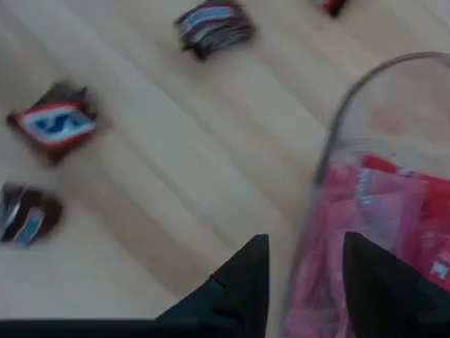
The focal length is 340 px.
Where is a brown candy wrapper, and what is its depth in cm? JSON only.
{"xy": [26, 216], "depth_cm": 19.1}
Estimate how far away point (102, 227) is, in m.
0.21
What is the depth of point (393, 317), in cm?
6.6
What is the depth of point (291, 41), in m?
0.21
